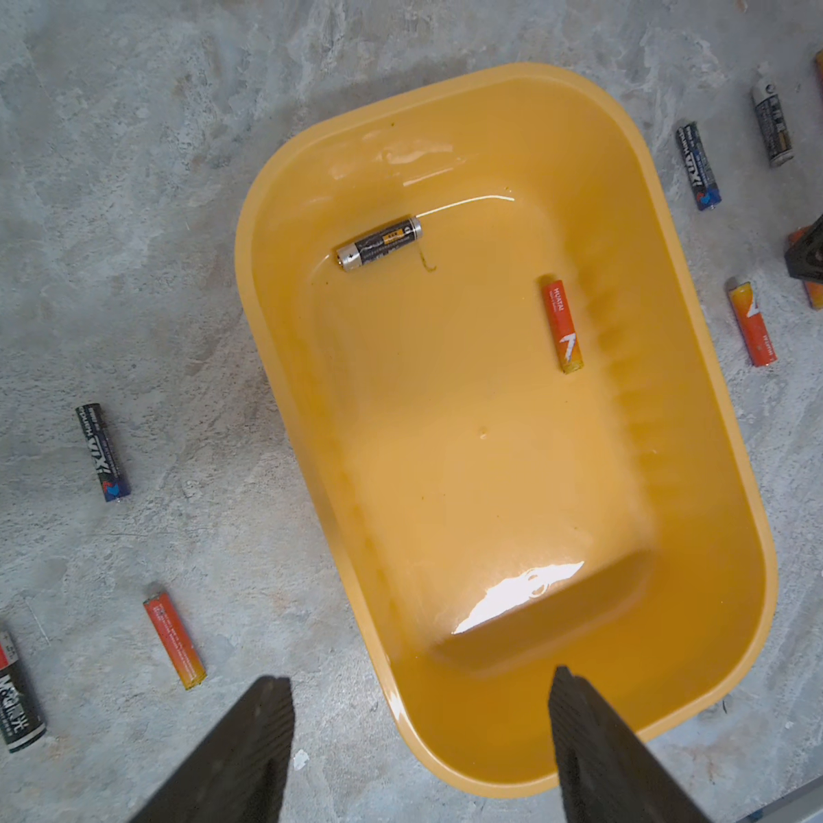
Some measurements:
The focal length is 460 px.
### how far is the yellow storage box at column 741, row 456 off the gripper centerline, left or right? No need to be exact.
13 cm to the right to line up with the yellow storage box at column 741, row 456.

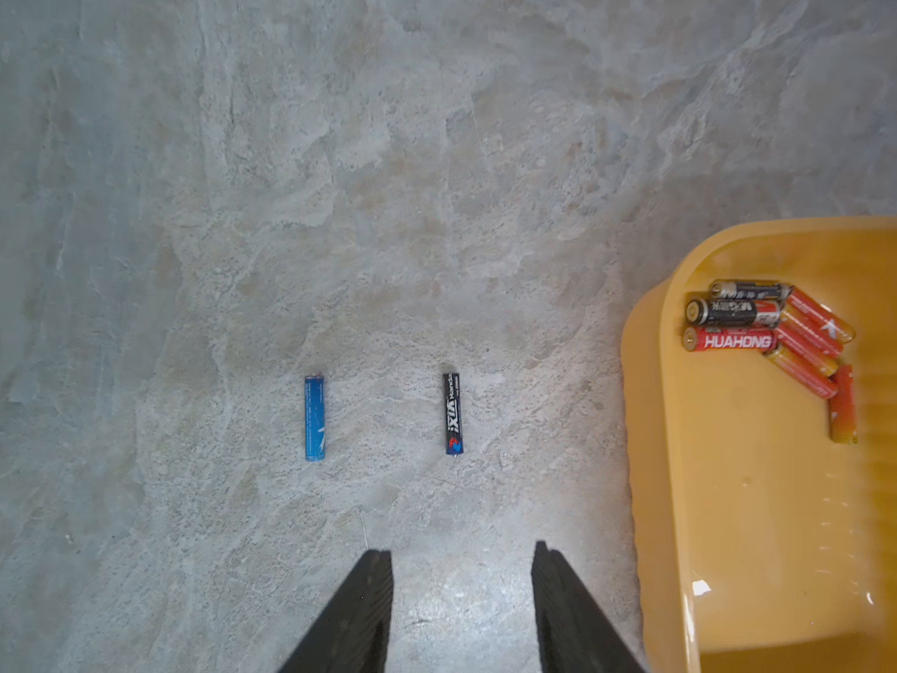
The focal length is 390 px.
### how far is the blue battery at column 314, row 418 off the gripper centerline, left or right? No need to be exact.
8 cm to the left to line up with the blue battery at column 314, row 418.

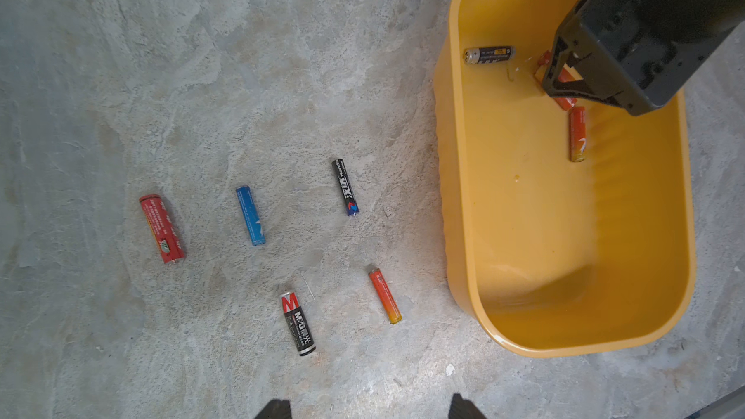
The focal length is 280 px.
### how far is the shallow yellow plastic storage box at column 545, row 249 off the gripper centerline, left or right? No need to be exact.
15 cm to the right to line up with the shallow yellow plastic storage box at column 545, row 249.

